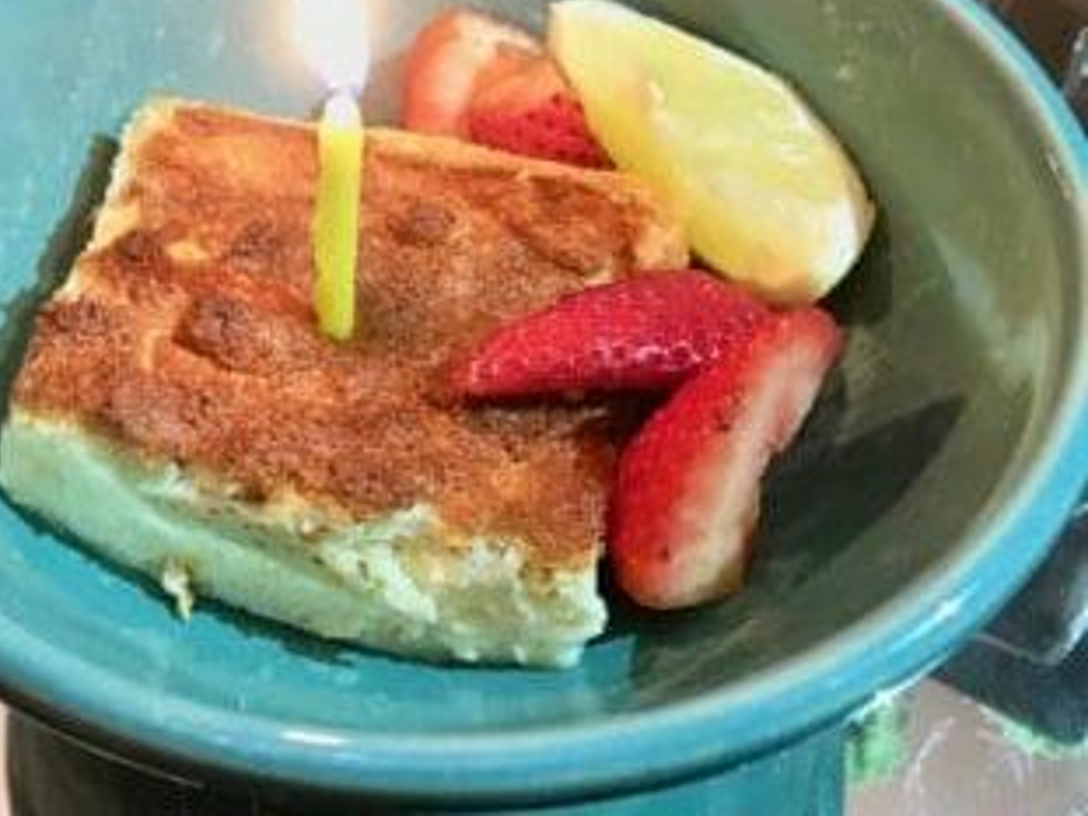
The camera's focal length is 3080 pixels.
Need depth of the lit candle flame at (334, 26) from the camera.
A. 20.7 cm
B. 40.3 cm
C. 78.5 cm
B
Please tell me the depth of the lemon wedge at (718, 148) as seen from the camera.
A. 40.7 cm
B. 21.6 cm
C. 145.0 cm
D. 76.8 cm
A
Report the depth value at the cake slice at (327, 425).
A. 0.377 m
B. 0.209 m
A
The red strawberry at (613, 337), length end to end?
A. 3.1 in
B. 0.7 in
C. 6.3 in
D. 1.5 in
D
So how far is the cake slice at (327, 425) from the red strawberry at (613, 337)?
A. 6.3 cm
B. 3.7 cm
B
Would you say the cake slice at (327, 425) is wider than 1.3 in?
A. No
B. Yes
B
